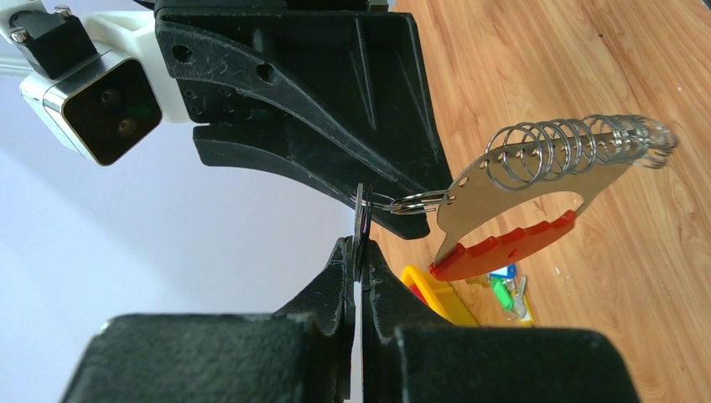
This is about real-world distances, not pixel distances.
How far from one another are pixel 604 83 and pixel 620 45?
34mm

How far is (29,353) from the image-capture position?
0.597m

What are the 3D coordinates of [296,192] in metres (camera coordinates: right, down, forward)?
(-0.163, -0.030, 0.901)

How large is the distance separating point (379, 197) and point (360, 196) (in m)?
0.046

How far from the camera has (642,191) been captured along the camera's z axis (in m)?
0.319

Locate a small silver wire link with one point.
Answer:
[416,201]

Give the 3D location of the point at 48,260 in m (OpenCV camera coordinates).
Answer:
(-0.573, 0.102, 0.654)

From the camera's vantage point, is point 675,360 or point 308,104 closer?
point 308,104

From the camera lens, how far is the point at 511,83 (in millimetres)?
454

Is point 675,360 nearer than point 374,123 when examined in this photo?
No

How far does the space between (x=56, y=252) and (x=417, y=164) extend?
2.619 ft

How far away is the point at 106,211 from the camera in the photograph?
2.373 feet

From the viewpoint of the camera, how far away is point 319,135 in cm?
17.8

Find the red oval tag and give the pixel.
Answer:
(503, 248)

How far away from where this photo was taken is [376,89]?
0.146 m

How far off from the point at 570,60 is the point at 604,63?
0.038m

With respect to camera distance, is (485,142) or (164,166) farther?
(164,166)

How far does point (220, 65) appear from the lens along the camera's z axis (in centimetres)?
13.8

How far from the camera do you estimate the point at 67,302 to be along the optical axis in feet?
2.107
